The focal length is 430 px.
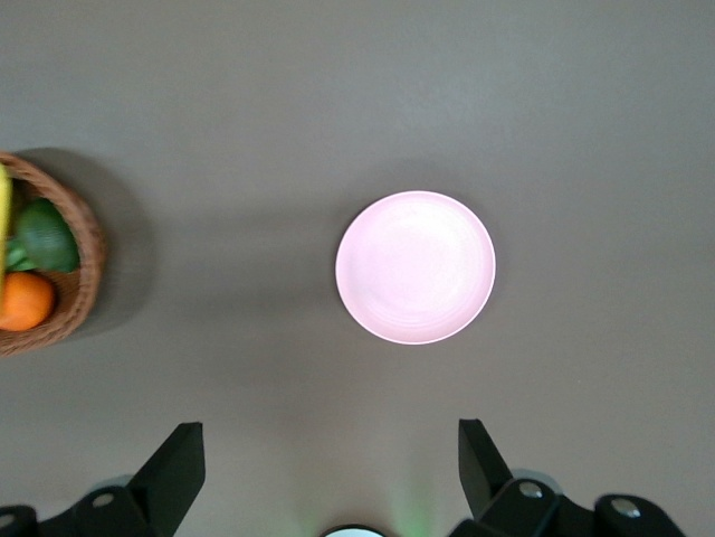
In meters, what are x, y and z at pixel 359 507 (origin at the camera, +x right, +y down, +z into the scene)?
(-0.002, 0.369, 0.670)

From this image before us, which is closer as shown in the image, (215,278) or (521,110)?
(521,110)

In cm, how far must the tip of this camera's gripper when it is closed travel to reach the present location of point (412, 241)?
40.2

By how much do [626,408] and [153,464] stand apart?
0.673 metres

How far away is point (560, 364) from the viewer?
0.594 meters

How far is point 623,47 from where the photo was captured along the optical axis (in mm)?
487

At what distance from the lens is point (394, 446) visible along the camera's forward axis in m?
0.638

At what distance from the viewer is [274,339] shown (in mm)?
595

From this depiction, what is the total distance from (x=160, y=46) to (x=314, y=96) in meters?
0.188

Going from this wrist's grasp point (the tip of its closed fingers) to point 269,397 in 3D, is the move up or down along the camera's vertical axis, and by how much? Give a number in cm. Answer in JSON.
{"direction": "down", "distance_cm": 12.3}

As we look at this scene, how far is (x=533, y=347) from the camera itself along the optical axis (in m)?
0.588

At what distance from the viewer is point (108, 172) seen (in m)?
0.540

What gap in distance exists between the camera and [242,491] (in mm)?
667

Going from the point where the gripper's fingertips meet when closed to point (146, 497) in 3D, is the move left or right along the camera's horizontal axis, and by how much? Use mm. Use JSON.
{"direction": "left", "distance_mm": 45}

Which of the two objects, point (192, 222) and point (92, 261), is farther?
point (192, 222)

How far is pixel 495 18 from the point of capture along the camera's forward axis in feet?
1.584

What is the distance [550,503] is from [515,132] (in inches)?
19.33

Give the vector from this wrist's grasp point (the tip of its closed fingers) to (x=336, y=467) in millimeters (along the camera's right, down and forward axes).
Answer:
(-25, 237, 487)

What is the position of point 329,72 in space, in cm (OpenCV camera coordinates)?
(-3.6, -23.1, 50.2)

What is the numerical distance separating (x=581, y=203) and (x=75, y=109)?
2.072 feet

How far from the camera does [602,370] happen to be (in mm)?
596

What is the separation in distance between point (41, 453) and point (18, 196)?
40.5 cm

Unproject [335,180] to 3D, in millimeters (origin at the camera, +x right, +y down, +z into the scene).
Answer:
(-30, -111, 536)

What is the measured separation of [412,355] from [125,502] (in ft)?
1.686

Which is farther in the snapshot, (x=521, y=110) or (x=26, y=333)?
(x=26, y=333)
